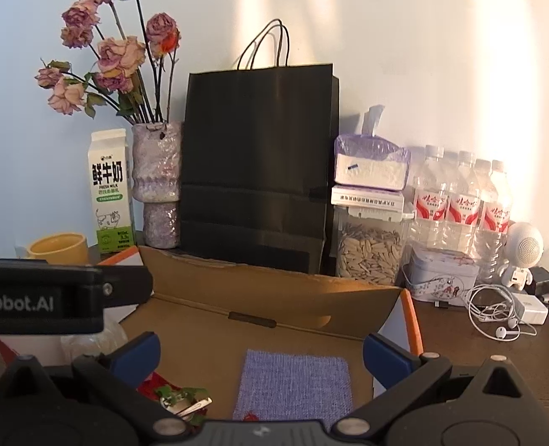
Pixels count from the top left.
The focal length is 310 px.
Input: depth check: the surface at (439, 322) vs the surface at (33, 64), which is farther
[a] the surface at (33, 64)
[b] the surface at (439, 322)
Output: [a]
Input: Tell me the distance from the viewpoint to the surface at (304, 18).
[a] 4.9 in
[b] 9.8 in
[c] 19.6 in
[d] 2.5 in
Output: [c]
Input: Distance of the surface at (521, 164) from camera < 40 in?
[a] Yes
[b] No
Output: [a]
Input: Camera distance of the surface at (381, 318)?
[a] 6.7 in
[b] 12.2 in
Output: [b]
